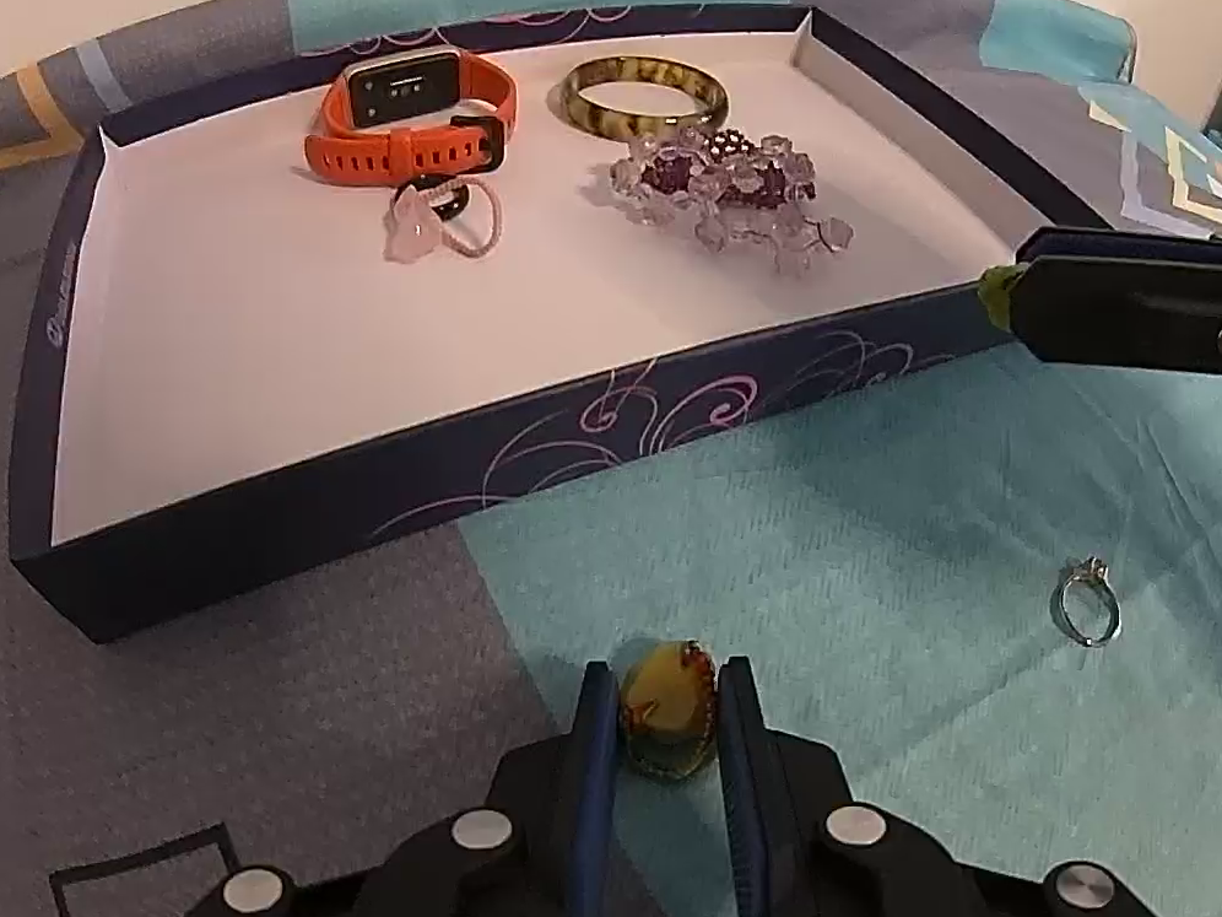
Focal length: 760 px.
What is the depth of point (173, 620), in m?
0.12
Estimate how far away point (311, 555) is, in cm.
13.2
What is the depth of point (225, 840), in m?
0.10
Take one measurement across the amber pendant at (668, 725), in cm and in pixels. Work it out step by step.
Actual size ~ 2.4 cm
Edges: (668, 641), (668, 781)
Size in pixels = 781 - 641 = 140 px
